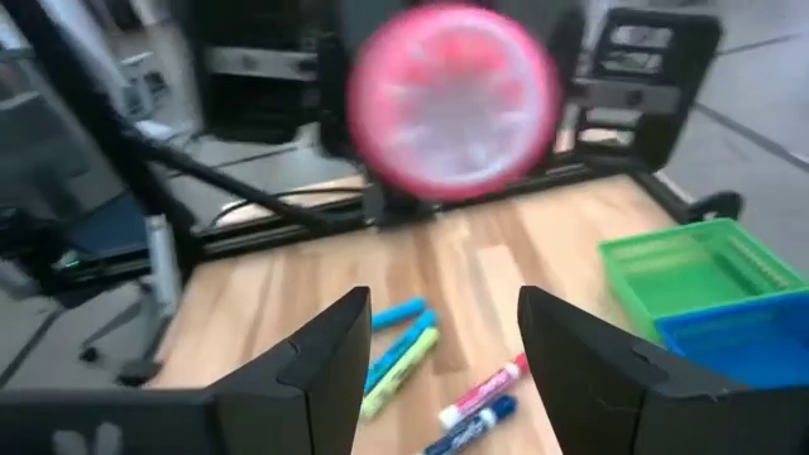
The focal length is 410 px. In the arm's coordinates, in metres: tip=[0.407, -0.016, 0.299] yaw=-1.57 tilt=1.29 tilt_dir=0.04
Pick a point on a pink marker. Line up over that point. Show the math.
Pink marker: pixel (503, 378)
Spot straight below the gripper: (446, 299)
Error right in the image ~ 0.043 m
Error up in the image ~ 0.161 m (measured in the arm's xy plane; from this camera angle, the point appears below the landing spot)
Image right, in the arm's axes = (cos(yaw), sin(yaw)) = (cos(-1.57), sin(-1.57)) = (0.001, -1.000)
Image up, in the arm's axes = (-sin(yaw), cos(yaw)) = (1.000, 0.001)
Move = error right * image right + error up * image up = 0.043 * (0.001, -1.000) + 0.161 * (1.000, 0.001) = (0.161, -0.043) m
New position = tip + move = (0.407, -0.016) + (0.161, -0.043) = (0.568, -0.059) m
Length of the move = sqrt(0.161**2 + (-0.043)**2) = 0.167 m
Lined up before the move (within 0.02 m)? 0.167 >= 0.02, so no
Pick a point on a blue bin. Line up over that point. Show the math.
Blue bin: pixel (746, 339)
Spot straight below the gripper: (446, 299)
Error right in the image ~ 0.280 m
Error up in the image ~ 0.175 m (measured in the arm's xy plane; from this camera angle, the point appears below the landing spot)
Image right, in the arm's axes = (cos(yaw), sin(yaw)) = (cos(-1.57), sin(-1.57)) = (0.001, -1.000)
Image up, in the arm's axes = (-sin(yaw), cos(yaw)) = (1.000, 0.001)
Move = error right * image right + error up * image up = 0.280 * (0.001, -1.000) + 0.175 * (1.000, 0.001) = (0.175, -0.280) m
New position = tip + move = (0.407, -0.016) + (0.175, -0.280) = (0.582, -0.296) m
Length of the move = sqrt(0.175**2 + (-0.280)**2) = 0.330 m
Lined up before the move (within 0.02 m)? 0.330 >= 0.02, so no
